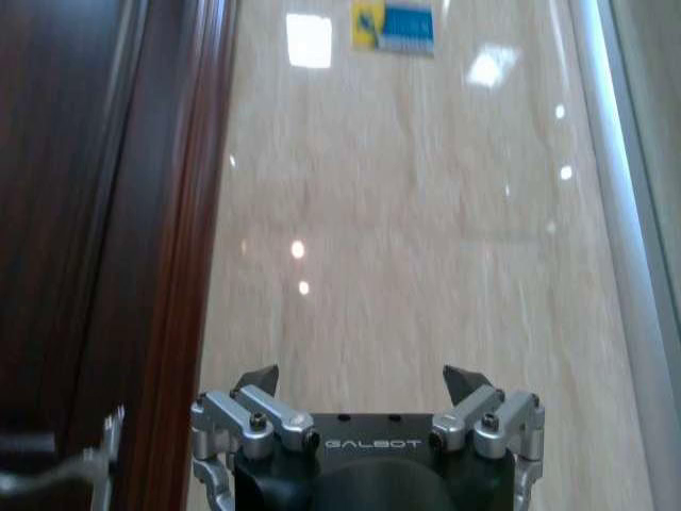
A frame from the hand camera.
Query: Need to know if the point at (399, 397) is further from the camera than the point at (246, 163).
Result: No
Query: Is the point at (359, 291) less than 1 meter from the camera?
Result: Yes
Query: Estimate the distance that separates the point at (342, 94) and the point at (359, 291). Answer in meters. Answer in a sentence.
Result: My estimate is 0.23 meters.
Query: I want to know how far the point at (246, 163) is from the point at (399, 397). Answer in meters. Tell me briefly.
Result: About 0.30 meters, straight-line.
